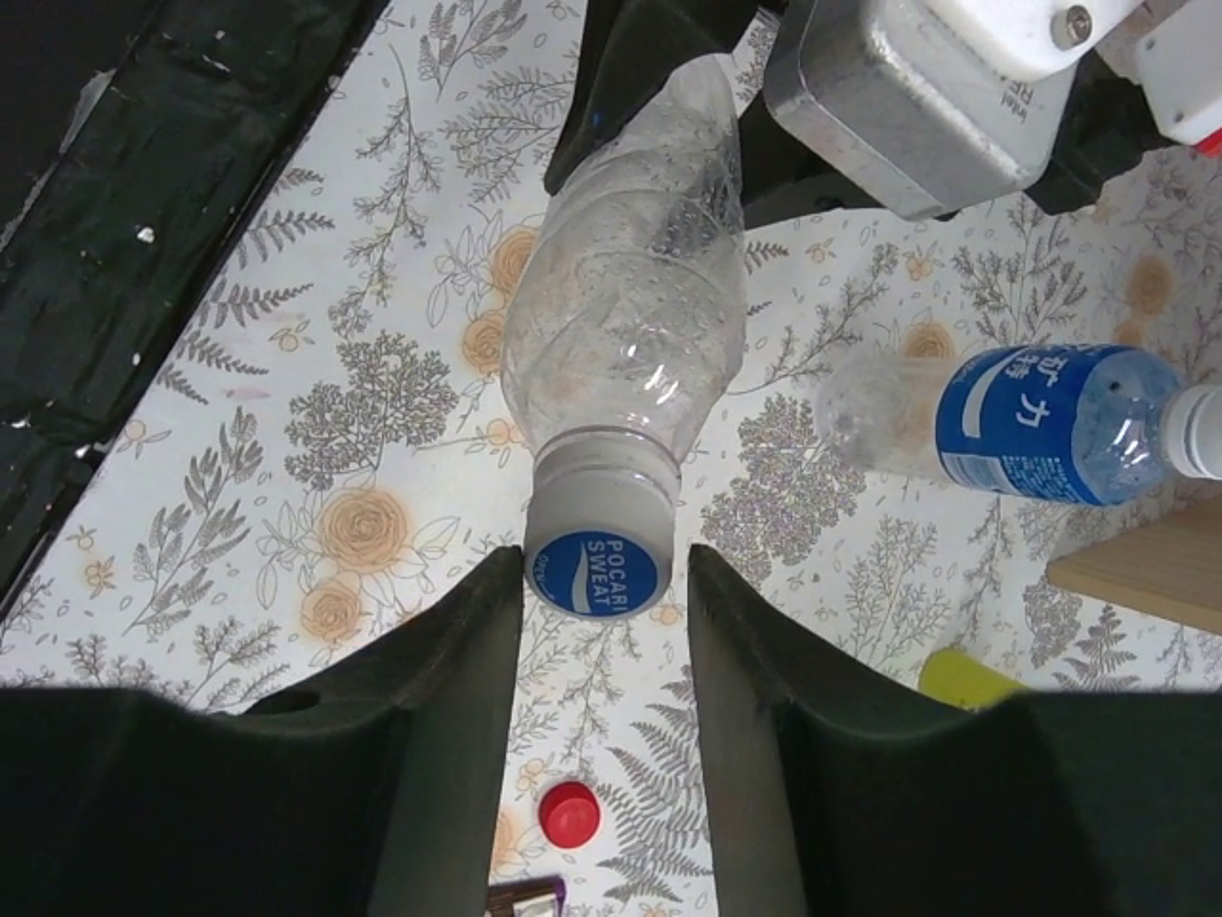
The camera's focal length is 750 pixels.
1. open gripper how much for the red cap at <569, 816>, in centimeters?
Approximately 3.1 cm
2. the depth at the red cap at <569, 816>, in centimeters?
Approximately 38.9 cm
